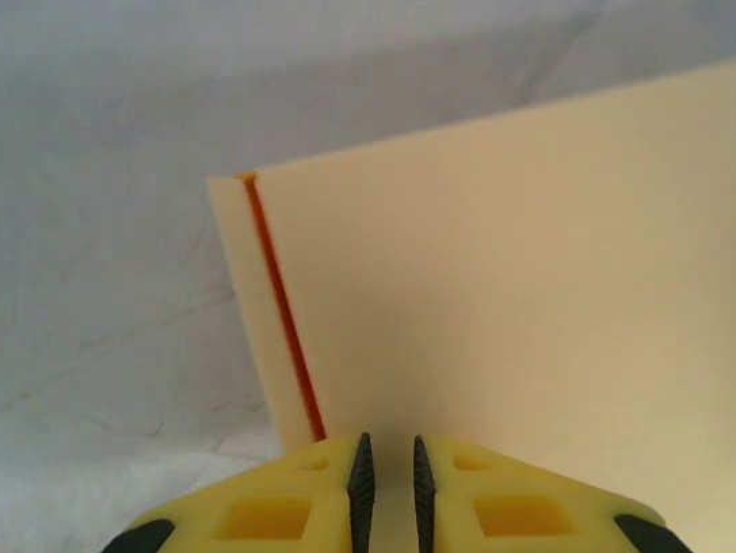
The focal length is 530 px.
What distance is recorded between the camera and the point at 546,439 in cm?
10.8

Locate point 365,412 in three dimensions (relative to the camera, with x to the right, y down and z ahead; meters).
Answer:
(0.000, 0.026, 0.101)

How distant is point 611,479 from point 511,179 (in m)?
0.067

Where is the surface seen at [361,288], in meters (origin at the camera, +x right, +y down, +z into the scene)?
(-0.001, 0.002, 0.099)

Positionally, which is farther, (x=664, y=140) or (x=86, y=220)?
(x=86, y=220)

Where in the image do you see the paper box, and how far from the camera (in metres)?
[544, 288], 0.104 metres

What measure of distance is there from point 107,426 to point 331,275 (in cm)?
7.3

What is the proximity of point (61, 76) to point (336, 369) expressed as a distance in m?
0.098

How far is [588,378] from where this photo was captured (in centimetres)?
10.8

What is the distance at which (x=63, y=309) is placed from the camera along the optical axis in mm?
129

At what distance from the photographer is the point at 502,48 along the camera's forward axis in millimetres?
146

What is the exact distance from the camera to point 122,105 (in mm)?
131

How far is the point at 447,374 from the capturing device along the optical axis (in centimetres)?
10.3

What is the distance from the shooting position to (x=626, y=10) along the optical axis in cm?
15.3

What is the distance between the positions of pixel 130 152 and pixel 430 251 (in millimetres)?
80

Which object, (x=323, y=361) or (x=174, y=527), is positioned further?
(x=323, y=361)

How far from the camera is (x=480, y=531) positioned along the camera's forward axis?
0.061 m

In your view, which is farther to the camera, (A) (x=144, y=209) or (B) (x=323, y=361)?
(A) (x=144, y=209)
